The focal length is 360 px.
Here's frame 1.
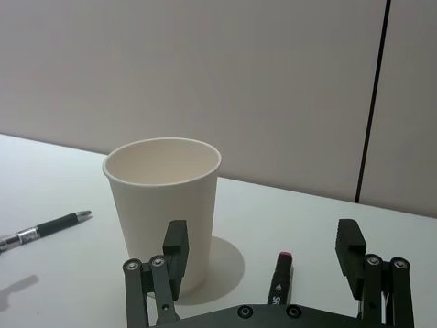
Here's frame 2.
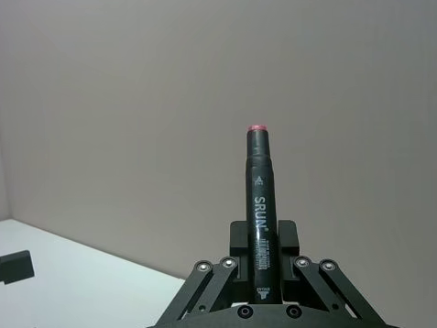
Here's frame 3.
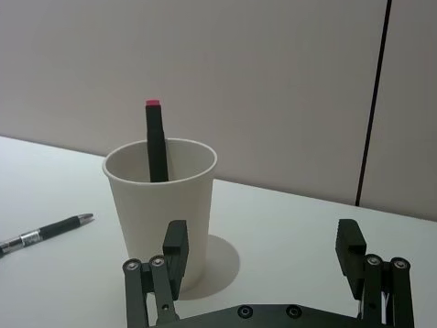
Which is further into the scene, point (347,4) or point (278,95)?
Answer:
point (278,95)
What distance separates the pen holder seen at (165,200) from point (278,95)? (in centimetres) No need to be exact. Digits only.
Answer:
23
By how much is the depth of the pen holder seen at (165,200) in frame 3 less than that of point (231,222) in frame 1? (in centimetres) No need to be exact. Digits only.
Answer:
15
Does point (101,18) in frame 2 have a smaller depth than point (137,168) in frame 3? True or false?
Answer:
False.
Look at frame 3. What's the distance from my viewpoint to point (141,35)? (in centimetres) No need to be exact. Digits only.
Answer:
47
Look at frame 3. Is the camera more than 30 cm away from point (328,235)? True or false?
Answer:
True.
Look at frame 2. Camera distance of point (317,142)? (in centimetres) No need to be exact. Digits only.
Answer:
35
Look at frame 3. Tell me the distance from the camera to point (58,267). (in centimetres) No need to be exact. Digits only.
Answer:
34
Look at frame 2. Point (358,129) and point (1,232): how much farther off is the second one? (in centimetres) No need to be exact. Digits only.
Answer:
44
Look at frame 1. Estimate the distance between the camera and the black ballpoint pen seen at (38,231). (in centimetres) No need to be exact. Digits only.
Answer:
37
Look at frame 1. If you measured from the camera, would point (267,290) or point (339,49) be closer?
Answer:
point (267,290)
